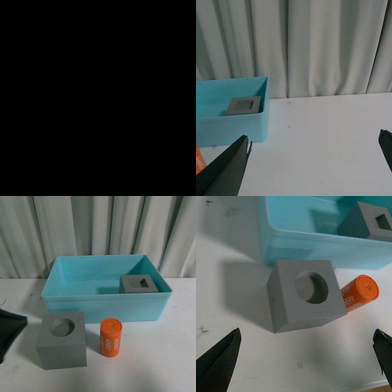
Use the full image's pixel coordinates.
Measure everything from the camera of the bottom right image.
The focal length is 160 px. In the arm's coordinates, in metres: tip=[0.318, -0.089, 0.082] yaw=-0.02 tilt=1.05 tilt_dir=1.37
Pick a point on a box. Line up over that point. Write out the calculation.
Box: pixel (281, 241)
Spot straight below the gripper: (259, 360)
Gap right in the image ≈ 0.002 m
Gap up in the image ≈ 0.154 m
Image right, in the arm's axes = (cos(yaw), sin(yaw)) = (cos(-0.02), sin(-0.02)) = (1.000, -0.020)
Image up, in the arm's axes = (-sin(yaw), cos(yaw)) = (0.020, 1.000)
Move = gap right × image right + gap up × image up = 0.002 × (1.000, -0.020) + 0.154 × (0.020, 1.000) = (0.005, 0.154) m
Target = tip + move = (0.318, -0.089) + (0.005, 0.154) = (0.323, 0.065) m
Distance to move = √(0.005² + 0.154²) = 0.154 m
Lined up already (within 0.02 m)? 0.154 ≥ 0.02, so no
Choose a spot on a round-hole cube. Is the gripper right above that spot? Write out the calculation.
Round-hole cube: pixel (304, 294)
Spot straight below the gripper: (259, 360)
Gap right in the image ≈ 0.042 m
Gap up in the image ≈ 0.081 m
Image right, in the arm's axes = (cos(yaw), sin(yaw)) = (cos(-0.02), sin(-0.02)) = (1.000, -0.020)
Image up, in the arm's axes = (-sin(yaw), cos(yaw)) = (0.020, 1.000)
Move = gap right × image right + gap up × image up = 0.042 × (1.000, -0.020) + 0.081 × (0.020, 1.000) = (0.044, 0.080) m
Target = tip + move = (0.318, -0.089) + (0.044, 0.080) = (0.362, -0.009) m
Distance to move = √(0.044² + 0.080²) = 0.091 m
Lined up (within 0.02 m)? 0.091 ≥ 0.02, so no
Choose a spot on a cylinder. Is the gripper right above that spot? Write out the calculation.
Cylinder: pixel (360, 292)
Spot straight below the gripper: (259, 360)
Gap right in the image ≈ 0.128 m
Gap up in the image ≈ 0.092 m
Image right, in the arm's axes = (cos(yaw), sin(yaw)) = (cos(-0.02), sin(-0.02)) = (1.000, -0.020)
Image up, in the arm's axes = (-sin(yaw), cos(yaw)) = (0.020, 1.000)
Move = gap right × image right + gap up × image up = 0.128 × (1.000, -0.020) + 0.092 × (0.020, 1.000) = (0.130, 0.089) m
Target = tip + move = (0.318, -0.089) + (0.130, 0.089) = (0.448, 0.000) m
Distance to move = √(0.130² + 0.089²) = 0.158 m
Lined up (within 0.02 m)? 0.158 ≥ 0.02, so no
